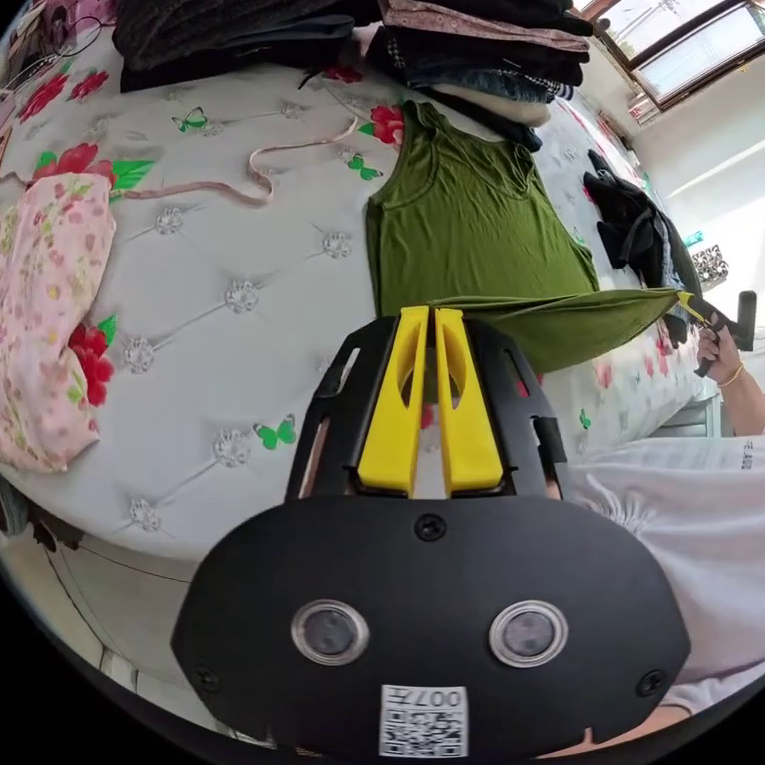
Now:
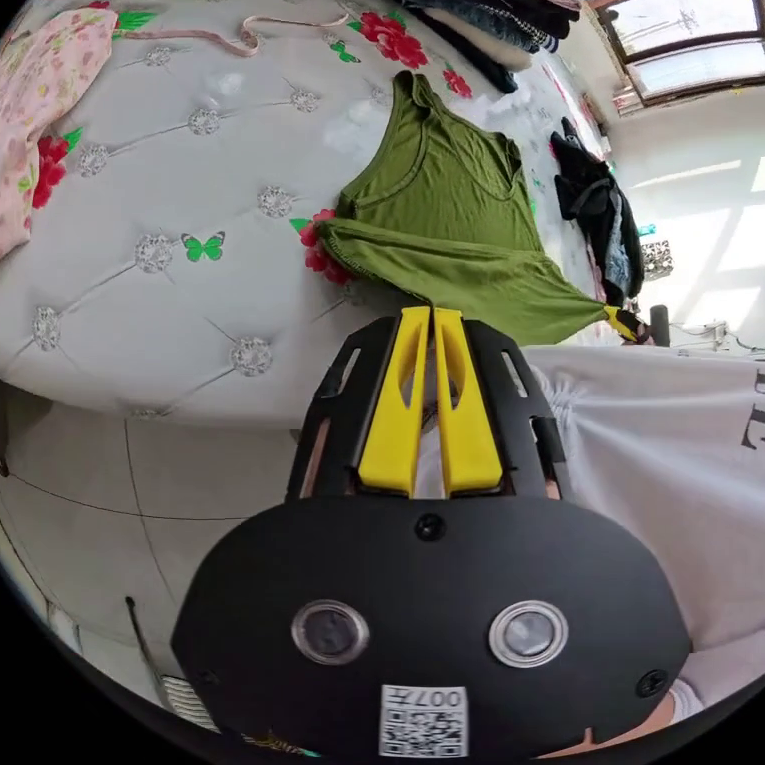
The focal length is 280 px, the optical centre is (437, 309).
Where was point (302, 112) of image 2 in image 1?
[338, 259]
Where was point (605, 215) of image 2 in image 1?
[654, 248]
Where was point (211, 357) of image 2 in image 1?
hidden
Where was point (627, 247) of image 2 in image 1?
[680, 273]
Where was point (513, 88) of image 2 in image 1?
[537, 144]
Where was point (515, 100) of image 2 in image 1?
[542, 156]
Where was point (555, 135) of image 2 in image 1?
[587, 176]
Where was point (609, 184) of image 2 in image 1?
[651, 214]
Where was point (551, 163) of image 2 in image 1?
[590, 210]
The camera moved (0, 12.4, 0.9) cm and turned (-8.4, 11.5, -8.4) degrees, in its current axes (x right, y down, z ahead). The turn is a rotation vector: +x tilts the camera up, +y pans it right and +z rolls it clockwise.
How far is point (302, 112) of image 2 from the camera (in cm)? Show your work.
Match in image 1: (338, 259)
Lens distortion: too large to triangulate
Estimated depth ≈ 28.8 cm
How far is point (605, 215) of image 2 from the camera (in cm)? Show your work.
Match in image 1: (654, 248)
Lens distortion: too large to triangulate
Estimated depth ≈ 100.1 cm
